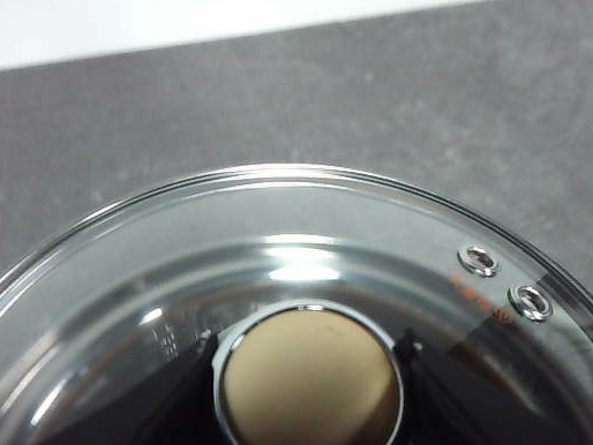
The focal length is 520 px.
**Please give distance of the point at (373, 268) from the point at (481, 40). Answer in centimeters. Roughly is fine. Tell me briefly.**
approx 60cm

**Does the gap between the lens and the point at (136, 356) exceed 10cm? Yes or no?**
yes

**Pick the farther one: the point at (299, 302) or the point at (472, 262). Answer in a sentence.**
The point at (472, 262) is the farther one.

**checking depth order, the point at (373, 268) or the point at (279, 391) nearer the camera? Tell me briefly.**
The point at (279, 391), it seems.

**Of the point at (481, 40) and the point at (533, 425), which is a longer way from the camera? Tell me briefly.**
Probably the point at (481, 40).

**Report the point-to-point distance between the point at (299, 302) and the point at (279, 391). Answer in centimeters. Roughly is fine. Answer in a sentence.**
It comes to 2cm.

